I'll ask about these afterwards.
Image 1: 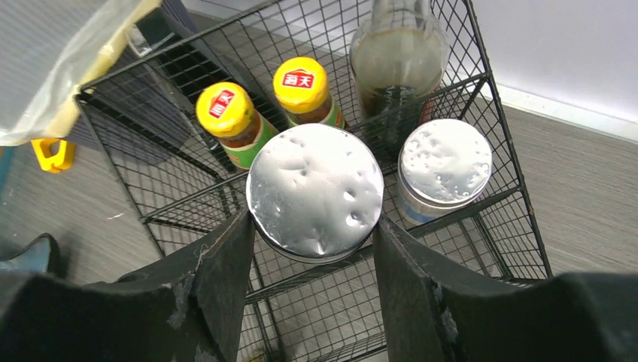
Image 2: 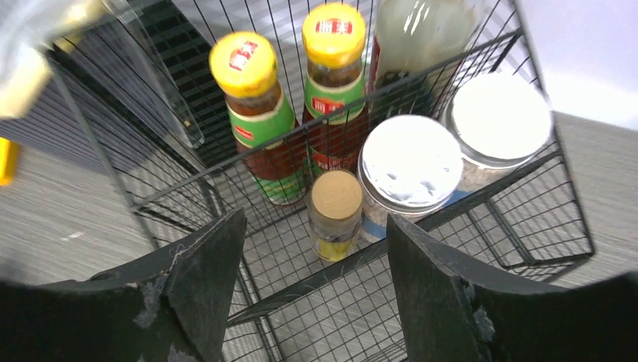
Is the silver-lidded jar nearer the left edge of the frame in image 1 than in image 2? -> yes
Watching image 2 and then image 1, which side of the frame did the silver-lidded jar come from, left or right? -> right
